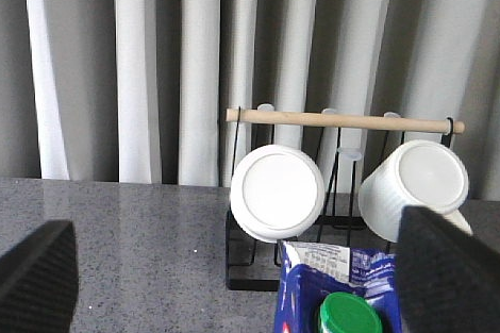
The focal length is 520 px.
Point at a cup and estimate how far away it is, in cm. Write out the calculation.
Pixel: (422, 173)
Edge pixels: (359, 196), (469, 184)
Size in pixels = √((469 - 359)² + (196 - 184)²) = 111 px
Physical size ≈ 11.0 cm
Distance = focal length × physical size / size in pixels = 520 × 11.0 / 111 = 51.5 cm
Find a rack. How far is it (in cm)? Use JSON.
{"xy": [247, 256], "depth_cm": 58.2}
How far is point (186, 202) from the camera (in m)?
0.692
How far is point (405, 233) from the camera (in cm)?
10.3
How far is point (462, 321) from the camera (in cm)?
8.3
